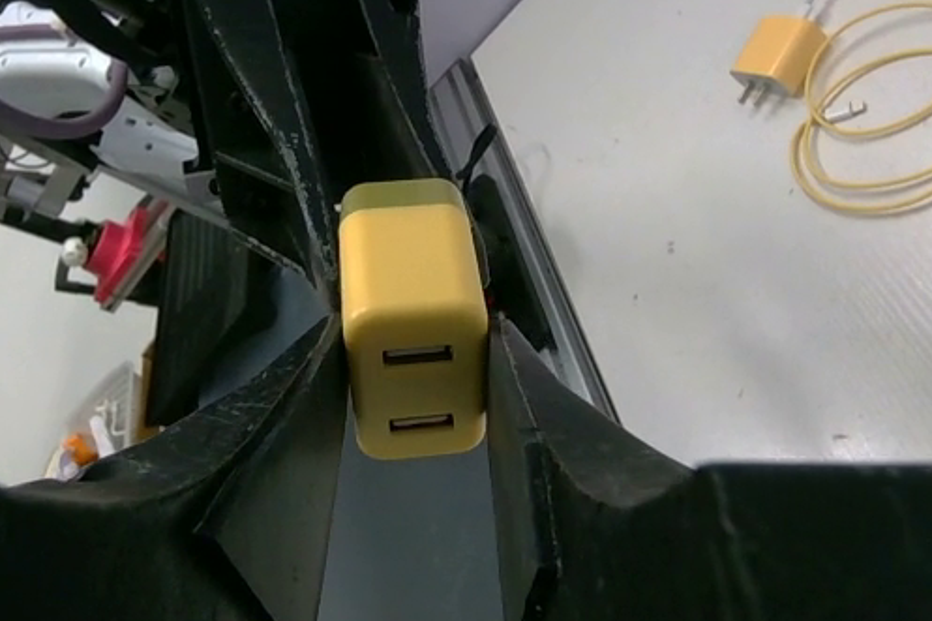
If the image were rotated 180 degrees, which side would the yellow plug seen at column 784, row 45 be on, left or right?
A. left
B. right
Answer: A
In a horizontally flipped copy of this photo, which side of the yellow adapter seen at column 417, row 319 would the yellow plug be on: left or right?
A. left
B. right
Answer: A
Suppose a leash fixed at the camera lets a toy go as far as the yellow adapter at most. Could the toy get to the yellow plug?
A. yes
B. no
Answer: B
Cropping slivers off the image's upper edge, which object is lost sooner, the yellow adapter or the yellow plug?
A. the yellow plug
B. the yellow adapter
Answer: A
